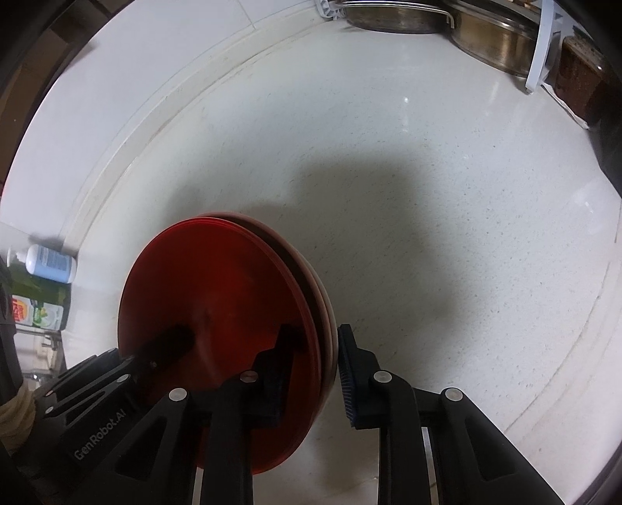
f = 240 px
(1) I want the one farther from the camera, point [356, 75] or point [382, 145].
Options: point [382, 145] | point [356, 75]
Solution: point [356, 75]
(2) What is the direct line distance between point [382, 145] and point [481, 274]?
Options: 7.0 inches | 14.9 inches | 10.2 inches | 4.8 inches
Solution: 4.8 inches
(3) What's the camera's distance to point [200, 115]?
Options: 36.4 inches | 19.5 inches | 10.4 inches | 68.1 inches
Solution: 10.4 inches
(4) Which is nearest the camera out of point [481, 274] and point [274, 206]?
Options: point [274, 206] | point [481, 274]
Solution: point [481, 274]
(5) How far is point [361, 269] from where the picture was taken?
Options: 21.6 inches | 14.0 inches | 9.1 inches | 5.9 inches
Solution: 5.9 inches
